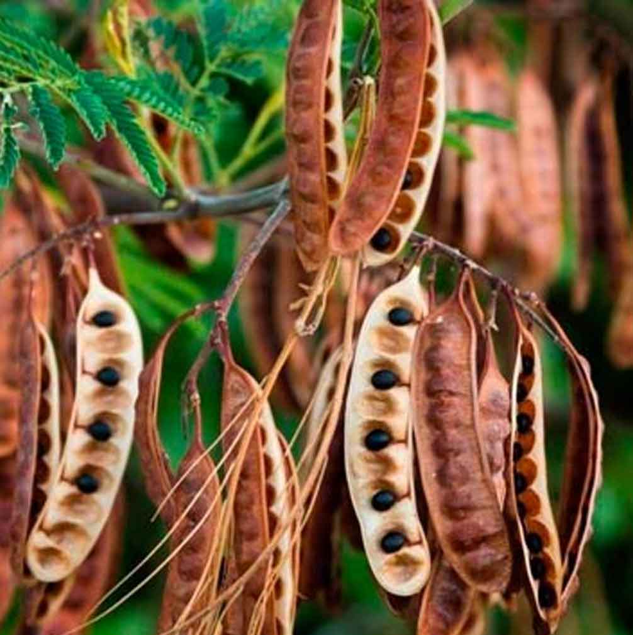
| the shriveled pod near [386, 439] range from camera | 102.1 cm |
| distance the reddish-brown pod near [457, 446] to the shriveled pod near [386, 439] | 2.6 cm |
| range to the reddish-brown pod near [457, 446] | 100.8 cm |
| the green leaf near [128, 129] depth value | 105.3 cm |
